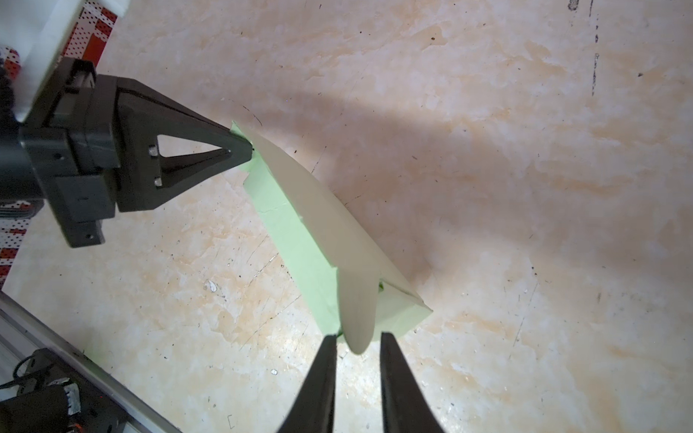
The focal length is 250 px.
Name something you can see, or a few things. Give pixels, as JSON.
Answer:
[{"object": "box", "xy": [302, 238]}]

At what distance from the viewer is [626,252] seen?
0.21 metres

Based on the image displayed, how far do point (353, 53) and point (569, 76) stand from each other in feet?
0.77

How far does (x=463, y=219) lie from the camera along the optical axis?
0.25 m

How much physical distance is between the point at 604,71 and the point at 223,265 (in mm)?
458

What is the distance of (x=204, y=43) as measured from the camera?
0.40m

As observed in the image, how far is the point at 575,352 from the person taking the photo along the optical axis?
208 mm

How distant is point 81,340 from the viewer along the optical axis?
380mm

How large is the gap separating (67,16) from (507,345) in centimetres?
34.4

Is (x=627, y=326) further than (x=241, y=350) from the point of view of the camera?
No

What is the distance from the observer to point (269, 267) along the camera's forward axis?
1.006ft

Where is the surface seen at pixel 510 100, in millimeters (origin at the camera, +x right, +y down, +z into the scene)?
(170, -113, 251)

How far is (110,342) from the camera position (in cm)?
36.3

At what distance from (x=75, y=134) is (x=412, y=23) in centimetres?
33.0

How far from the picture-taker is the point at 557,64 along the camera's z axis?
0.24m

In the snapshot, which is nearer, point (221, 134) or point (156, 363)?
point (221, 134)

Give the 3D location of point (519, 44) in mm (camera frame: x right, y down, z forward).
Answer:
(184, -172, 256)

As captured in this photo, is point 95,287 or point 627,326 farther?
point 95,287
